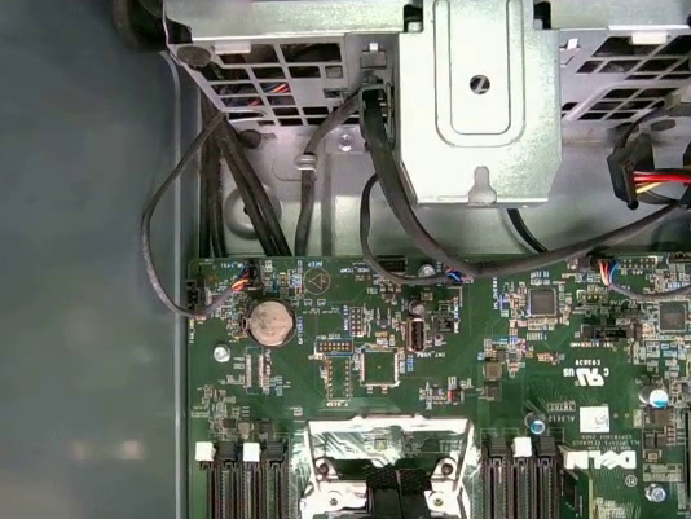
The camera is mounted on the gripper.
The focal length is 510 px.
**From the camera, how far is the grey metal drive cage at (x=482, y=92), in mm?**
155 mm

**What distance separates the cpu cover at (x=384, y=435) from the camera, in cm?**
22.6 cm

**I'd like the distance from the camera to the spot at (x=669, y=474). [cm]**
22.1 cm

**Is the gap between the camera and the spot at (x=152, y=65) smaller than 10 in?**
Yep

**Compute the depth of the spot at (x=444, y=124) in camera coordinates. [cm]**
15.4 cm

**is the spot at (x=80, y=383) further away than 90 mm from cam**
Yep

